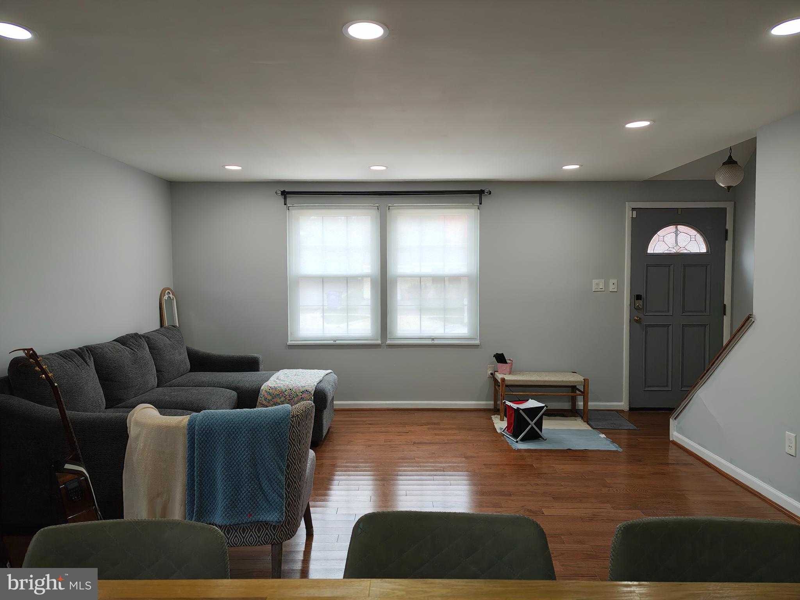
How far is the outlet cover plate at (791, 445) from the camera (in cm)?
309.0
